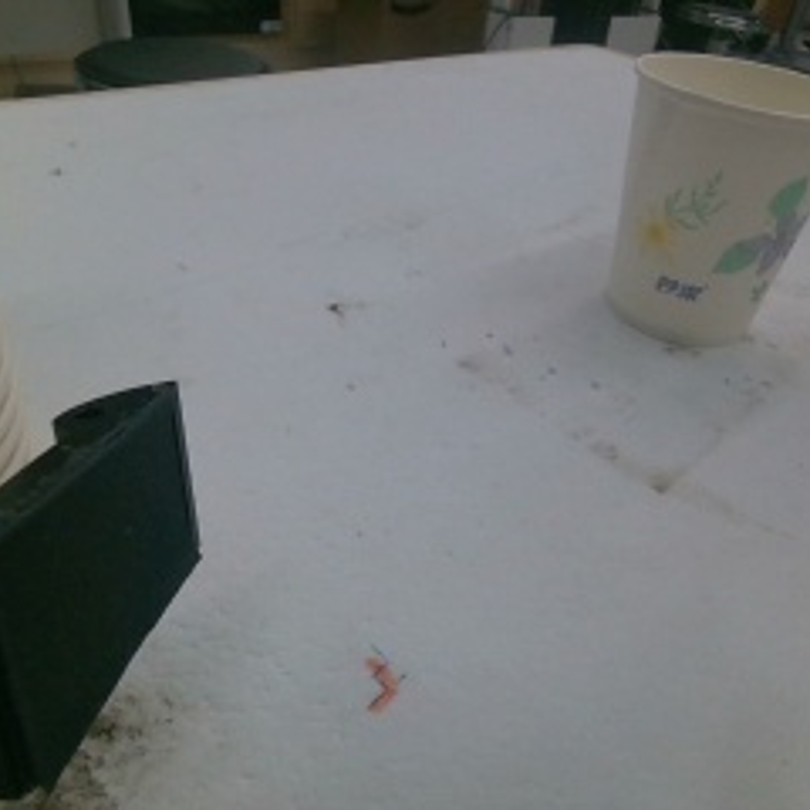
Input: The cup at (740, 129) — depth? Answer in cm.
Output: ~20.6 centimetres
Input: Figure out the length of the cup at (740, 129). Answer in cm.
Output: ~9.7 centimetres
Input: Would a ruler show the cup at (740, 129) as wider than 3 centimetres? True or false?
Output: true
